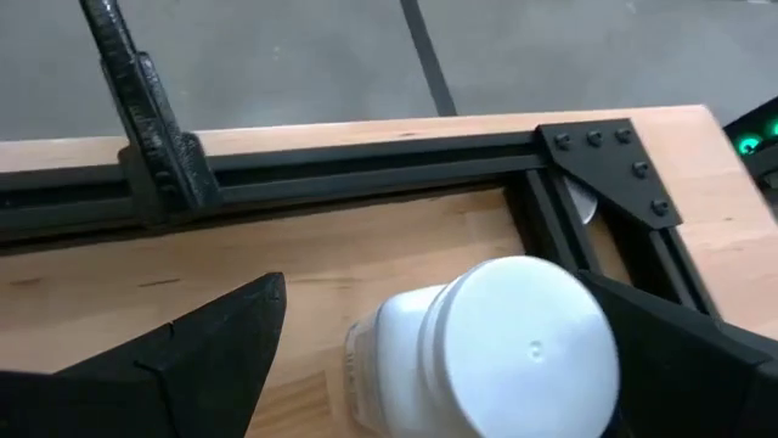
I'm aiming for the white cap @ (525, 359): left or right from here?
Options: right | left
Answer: right
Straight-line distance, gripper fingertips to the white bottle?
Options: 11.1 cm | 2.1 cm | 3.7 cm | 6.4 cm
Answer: 3.7 cm
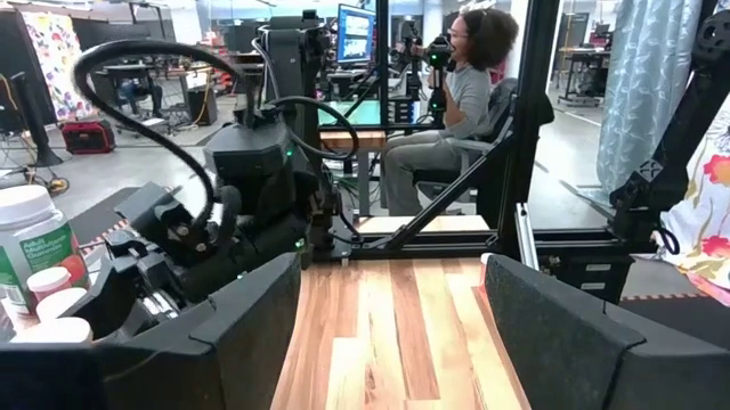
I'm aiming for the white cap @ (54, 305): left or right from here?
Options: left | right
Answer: left
